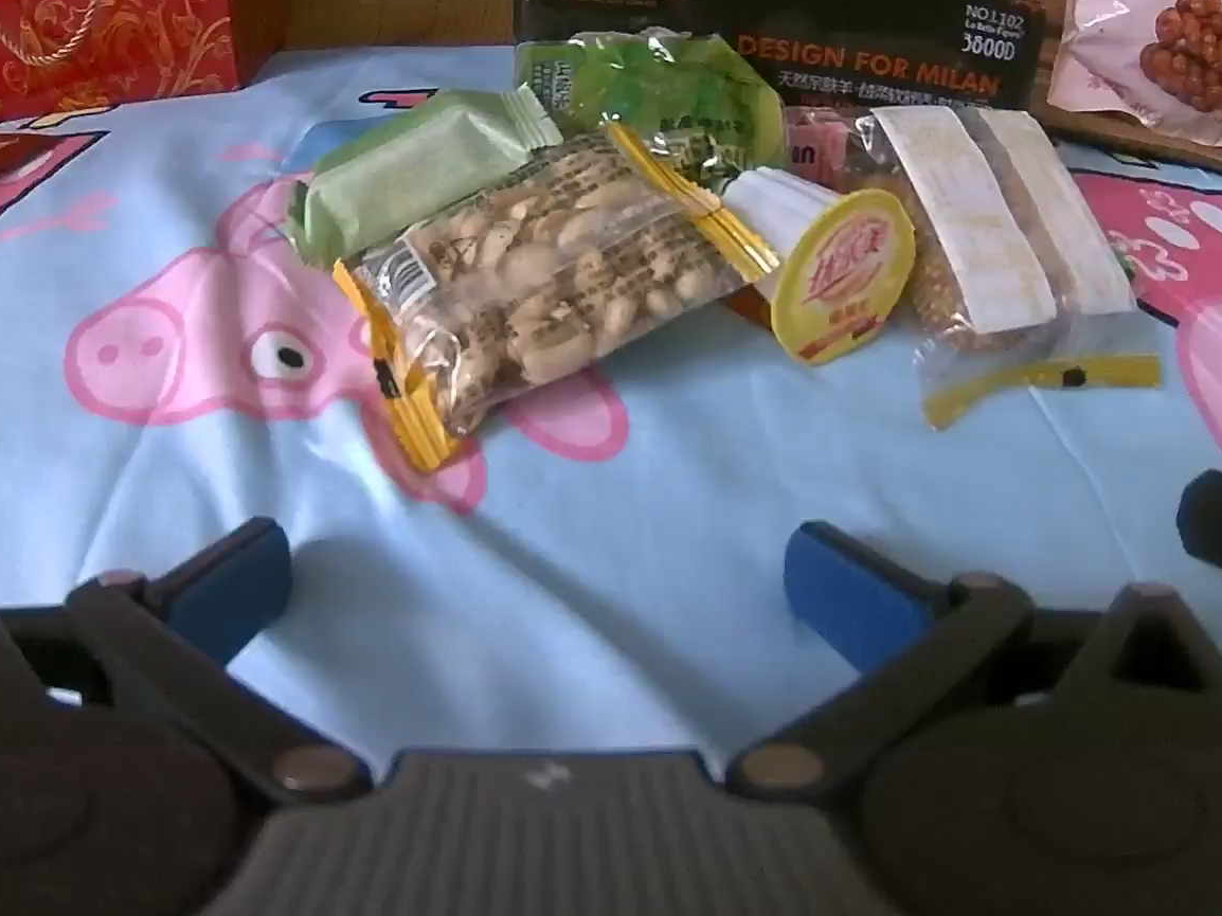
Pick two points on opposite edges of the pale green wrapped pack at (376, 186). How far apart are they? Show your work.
Actual span ≈ 8.7 cm
Endpoints: (287, 237), (536, 98)
Apparent span = √((536 - 287)² + (237 - 98)²) = 285 px
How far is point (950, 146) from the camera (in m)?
0.201
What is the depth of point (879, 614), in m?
0.103
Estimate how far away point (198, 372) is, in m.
0.187
